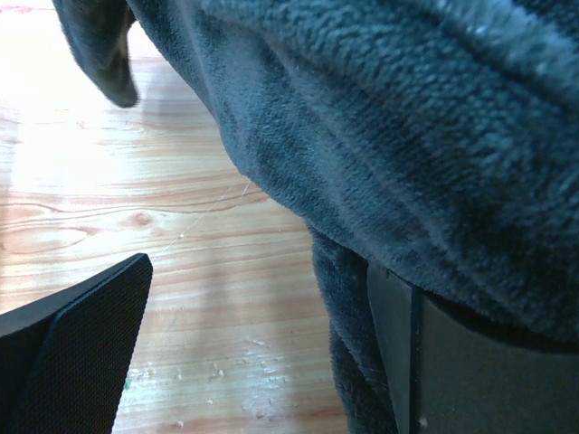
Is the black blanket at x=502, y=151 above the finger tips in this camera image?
yes
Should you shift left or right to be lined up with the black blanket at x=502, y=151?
right
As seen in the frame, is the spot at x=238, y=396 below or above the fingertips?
below
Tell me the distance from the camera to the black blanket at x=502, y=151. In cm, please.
5.9cm
